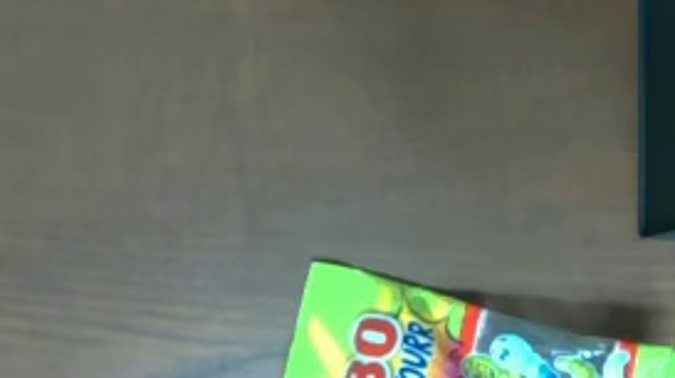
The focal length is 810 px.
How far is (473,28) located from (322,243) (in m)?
0.136

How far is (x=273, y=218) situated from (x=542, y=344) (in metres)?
0.146

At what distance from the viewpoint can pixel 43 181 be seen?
0.419 meters

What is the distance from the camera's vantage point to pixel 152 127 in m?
0.419

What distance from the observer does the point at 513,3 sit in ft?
1.358

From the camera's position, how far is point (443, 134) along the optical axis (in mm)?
408

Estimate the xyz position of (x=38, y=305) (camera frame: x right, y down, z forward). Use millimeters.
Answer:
(-142, 56, 412)

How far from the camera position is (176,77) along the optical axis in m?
0.421

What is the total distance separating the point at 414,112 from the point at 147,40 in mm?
140

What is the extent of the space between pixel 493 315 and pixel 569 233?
60mm

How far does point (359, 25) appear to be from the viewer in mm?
418

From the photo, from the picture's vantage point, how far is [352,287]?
0.398 m

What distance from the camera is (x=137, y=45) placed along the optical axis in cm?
42.4

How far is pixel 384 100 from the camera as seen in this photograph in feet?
1.354

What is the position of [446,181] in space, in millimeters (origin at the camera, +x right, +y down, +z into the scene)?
(56, -4, 405)

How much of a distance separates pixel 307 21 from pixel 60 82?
0.414ft

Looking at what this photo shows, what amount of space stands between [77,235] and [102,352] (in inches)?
2.27

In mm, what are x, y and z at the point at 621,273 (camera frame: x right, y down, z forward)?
(145, 43, 394)
